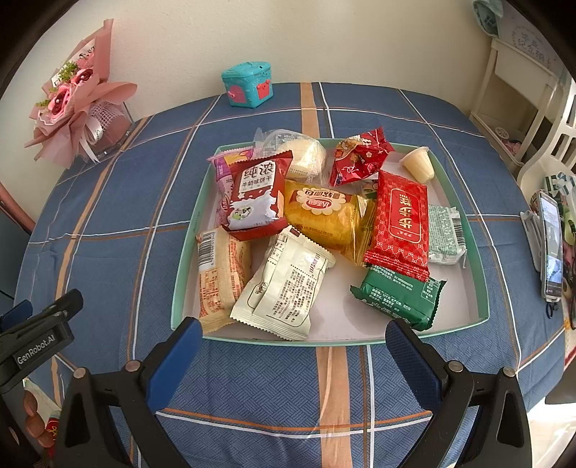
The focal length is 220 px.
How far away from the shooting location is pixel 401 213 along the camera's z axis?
0.185 meters

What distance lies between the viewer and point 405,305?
159 millimetres

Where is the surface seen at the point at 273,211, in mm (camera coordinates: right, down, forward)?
(-14, -32, 162)

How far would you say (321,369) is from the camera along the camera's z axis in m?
0.167

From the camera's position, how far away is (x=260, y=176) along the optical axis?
0.180m

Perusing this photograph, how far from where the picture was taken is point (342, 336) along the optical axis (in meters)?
0.177

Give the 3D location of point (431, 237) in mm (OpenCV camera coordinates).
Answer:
(135, -15, 182)

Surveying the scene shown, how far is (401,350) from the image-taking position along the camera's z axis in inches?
3.32

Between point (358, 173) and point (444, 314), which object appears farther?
point (358, 173)

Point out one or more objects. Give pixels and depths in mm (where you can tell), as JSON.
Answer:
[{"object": "pale green tray", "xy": [187, 245], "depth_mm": 199}, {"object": "dark red biscuit pack", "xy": [254, 194], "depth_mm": 171}, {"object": "jelly cup", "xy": [419, 164], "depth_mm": 226}, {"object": "white chair", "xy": [554, 144]}, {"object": "white pack", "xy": [284, 284], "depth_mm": 165}, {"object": "green pack", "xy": [396, 295], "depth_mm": 162}]

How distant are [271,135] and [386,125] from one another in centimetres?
22.0

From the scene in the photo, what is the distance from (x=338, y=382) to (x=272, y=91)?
0.497 m

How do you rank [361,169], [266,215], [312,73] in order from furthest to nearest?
1. [312,73]
2. [361,169]
3. [266,215]

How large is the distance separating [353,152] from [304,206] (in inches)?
3.70

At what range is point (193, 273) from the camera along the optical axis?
20.0cm

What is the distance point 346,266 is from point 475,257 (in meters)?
0.143

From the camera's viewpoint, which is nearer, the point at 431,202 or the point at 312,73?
the point at 431,202

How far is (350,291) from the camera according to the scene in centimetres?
19.4
